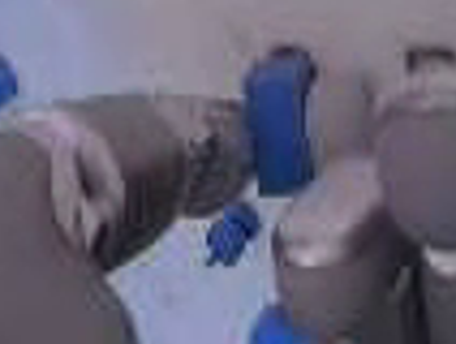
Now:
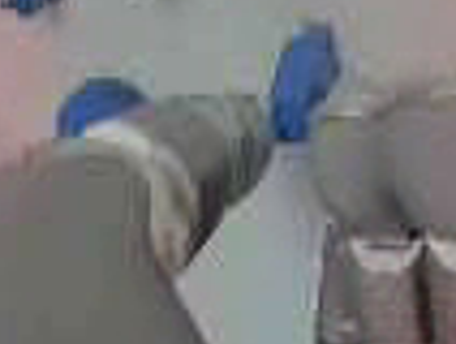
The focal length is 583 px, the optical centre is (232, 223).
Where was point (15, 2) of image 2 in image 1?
[217, 250]
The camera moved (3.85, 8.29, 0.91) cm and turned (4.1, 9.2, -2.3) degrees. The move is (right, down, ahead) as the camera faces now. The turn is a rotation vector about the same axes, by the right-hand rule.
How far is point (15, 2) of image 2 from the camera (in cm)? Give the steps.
Match in image 1: (217, 250)
Lens distortion: too large to triangulate
Depth: about 18.4 cm
